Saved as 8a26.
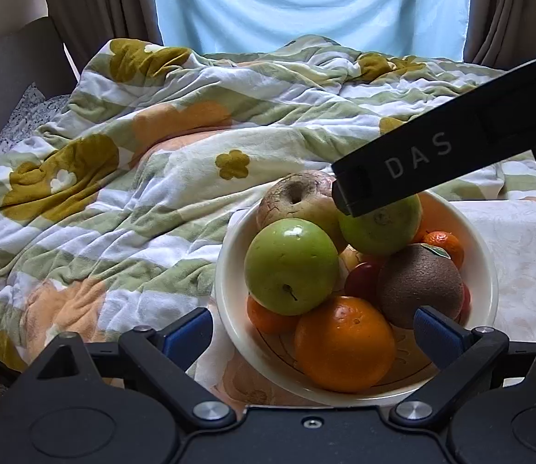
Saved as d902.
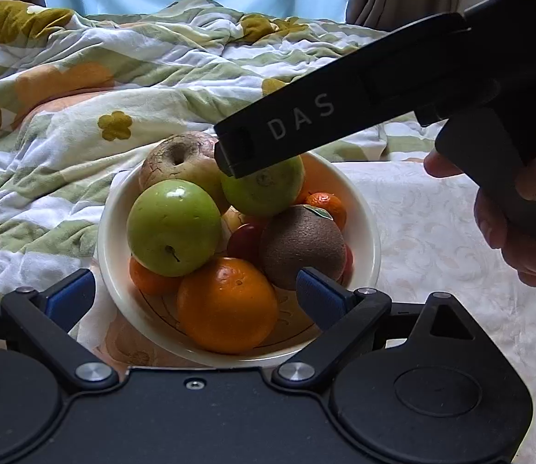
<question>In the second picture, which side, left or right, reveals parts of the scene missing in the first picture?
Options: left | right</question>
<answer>right</answer>
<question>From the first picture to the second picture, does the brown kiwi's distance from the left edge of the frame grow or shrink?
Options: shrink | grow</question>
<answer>shrink</answer>
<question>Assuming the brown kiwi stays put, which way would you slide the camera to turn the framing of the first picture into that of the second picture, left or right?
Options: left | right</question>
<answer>right</answer>
